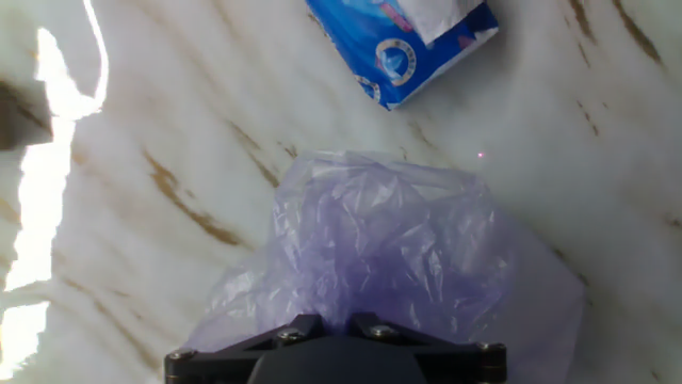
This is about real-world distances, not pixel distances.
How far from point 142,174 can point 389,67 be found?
23.1cm

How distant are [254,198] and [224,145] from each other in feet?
0.164

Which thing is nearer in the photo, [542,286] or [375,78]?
[375,78]

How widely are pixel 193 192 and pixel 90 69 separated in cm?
12.9

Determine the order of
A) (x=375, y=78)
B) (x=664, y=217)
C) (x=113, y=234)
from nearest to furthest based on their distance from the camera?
(x=375, y=78) → (x=664, y=217) → (x=113, y=234)

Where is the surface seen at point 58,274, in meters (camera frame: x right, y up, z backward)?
(-0.261, -0.079, -0.441)

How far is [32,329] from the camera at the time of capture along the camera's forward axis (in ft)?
1.496

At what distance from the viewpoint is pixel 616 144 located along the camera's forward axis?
13.89 inches

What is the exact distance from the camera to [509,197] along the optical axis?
371mm

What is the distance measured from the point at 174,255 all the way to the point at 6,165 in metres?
0.168

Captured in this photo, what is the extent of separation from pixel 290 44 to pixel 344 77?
0.160 feet

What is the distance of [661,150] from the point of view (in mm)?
350

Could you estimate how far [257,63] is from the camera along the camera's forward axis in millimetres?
376

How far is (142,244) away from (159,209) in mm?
37

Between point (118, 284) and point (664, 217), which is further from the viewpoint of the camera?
point (118, 284)

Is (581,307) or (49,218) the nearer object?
(581,307)

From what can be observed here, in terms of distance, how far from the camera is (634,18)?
33.5cm

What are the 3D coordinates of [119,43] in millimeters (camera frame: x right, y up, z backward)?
(-180, 116, -387)

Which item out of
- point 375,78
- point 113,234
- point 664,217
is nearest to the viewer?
point 375,78

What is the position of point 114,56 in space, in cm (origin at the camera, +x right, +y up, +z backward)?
(-18.5, 10.6, -39.0)

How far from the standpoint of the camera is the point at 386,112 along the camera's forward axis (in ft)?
1.216

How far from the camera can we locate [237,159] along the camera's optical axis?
39.5 cm

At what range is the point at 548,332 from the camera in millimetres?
360
